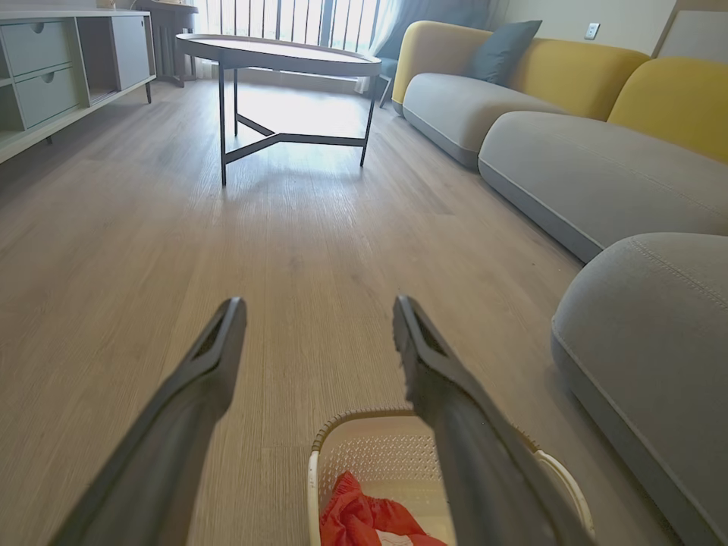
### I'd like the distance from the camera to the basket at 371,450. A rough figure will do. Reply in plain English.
Looking through the camera, the basket at 371,450 is about 52 cm away.

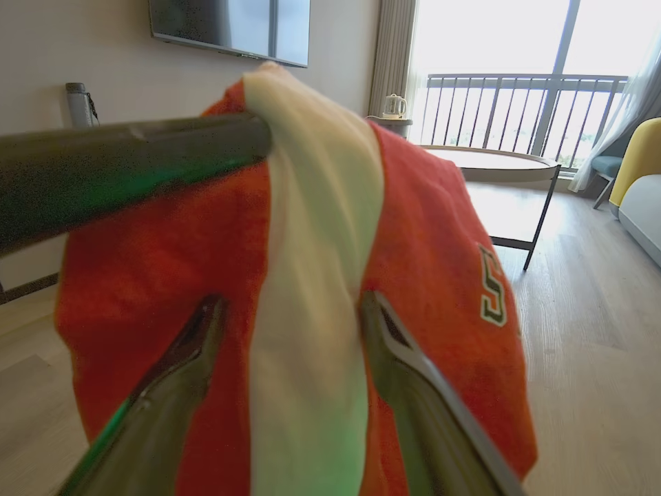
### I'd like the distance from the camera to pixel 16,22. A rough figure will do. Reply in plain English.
Looking through the camera, pixel 16,22 is about 90 cm away.

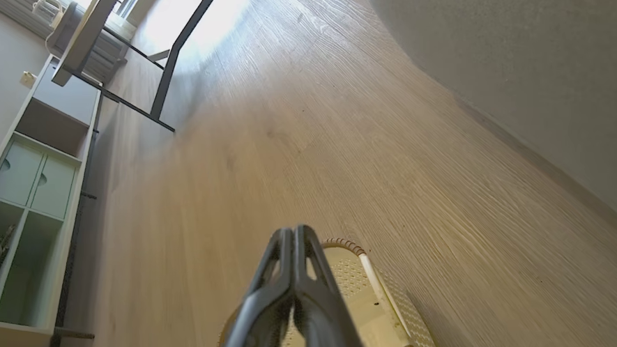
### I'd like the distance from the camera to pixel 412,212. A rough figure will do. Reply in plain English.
Looking through the camera, pixel 412,212 is about 56 cm away.

